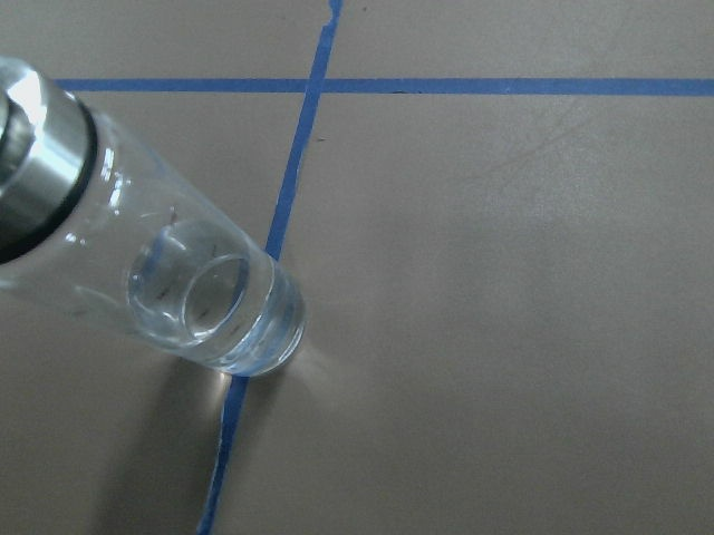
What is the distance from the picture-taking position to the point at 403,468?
23.3cm

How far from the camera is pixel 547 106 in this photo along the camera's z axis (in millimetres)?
275

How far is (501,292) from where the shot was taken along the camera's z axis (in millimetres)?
249

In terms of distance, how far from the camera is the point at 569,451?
22.1 centimetres

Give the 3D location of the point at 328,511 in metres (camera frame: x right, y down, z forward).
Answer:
(-0.014, 0.112, 0.234)

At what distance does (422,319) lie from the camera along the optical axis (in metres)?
0.254

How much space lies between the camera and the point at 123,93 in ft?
1.150

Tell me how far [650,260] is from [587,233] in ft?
0.098

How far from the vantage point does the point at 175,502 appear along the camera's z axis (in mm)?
251

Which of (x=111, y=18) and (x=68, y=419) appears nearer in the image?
(x=68, y=419)

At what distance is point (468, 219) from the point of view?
265mm

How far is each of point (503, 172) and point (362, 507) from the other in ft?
0.584

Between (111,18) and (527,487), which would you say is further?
(111,18)

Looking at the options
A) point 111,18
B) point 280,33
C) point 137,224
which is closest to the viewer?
point 137,224

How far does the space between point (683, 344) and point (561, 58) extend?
0.162 m

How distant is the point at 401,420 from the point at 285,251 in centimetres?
10.9

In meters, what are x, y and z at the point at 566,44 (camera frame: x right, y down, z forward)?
(0.115, -0.123, 0.285)

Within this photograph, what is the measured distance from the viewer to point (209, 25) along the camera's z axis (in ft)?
1.159

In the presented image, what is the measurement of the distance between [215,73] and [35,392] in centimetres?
22.2

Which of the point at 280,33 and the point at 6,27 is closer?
the point at 280,33

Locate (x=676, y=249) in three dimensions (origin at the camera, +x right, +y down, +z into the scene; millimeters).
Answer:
(147, -8, 237)

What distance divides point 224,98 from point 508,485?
272mm

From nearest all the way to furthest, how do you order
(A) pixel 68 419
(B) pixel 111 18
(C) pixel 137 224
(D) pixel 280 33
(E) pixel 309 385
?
(C) pixel 137 224, (E) pixel 309 385, (A) pixel 68 419, (D) pixel 280 33, (B) pixel 111 18
